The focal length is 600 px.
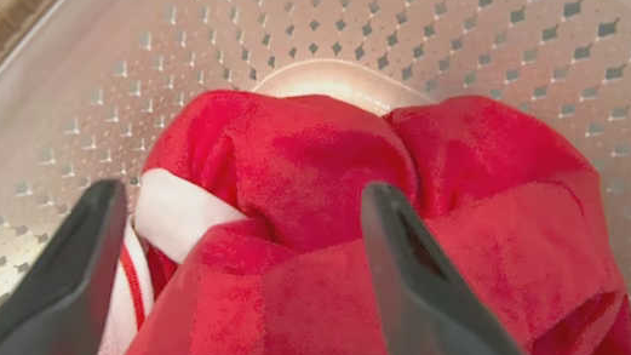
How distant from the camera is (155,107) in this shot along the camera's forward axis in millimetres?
197

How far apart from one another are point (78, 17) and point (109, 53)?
0.019 m

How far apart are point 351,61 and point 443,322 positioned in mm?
201

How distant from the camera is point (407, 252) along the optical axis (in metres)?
0.093

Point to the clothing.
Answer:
(287, 320)

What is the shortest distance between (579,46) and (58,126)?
0.577 ft

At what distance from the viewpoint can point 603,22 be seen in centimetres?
20.5

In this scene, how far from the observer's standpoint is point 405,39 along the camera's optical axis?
0.253m

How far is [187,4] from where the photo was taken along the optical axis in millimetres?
184

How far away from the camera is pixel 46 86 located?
0.148 meters

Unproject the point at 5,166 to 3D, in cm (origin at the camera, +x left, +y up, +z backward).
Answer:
(8.2, 0.3, -14.9)

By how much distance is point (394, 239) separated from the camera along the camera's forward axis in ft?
0.313

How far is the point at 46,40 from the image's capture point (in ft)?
0.462

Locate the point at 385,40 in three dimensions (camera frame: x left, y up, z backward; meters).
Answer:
(-0.029, 0.058, -0.255)
